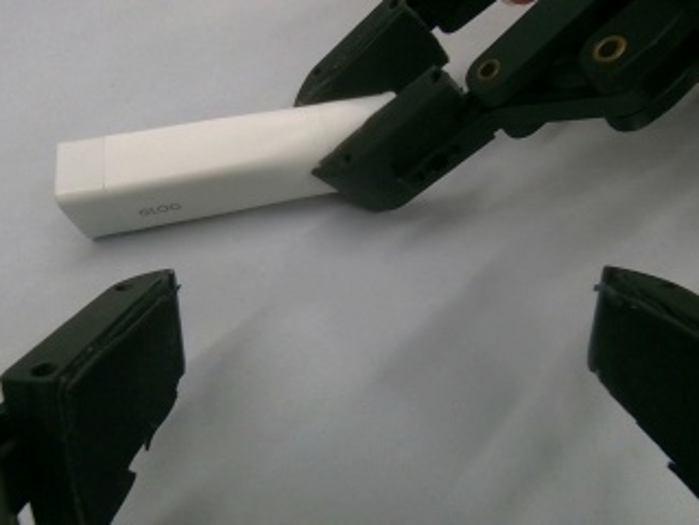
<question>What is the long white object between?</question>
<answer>The jaws of a black gripper</answer>
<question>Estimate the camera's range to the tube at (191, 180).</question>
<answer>0.11m.</answer>
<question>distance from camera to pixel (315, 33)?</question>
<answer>0.17m.</answer>
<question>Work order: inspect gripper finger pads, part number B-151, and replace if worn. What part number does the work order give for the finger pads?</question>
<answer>B-151</answer>
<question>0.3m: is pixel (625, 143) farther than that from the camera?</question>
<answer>No.</answer>
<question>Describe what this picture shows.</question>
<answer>A black robotic gripper holds a long white box-shaped object over a pale surface, while two black fingers of another gripper reach in from the lower left and right edges.</answer>
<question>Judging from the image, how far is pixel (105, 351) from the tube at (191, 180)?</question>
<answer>0.06m.</answer>
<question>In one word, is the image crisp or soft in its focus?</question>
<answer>Soft</answer>
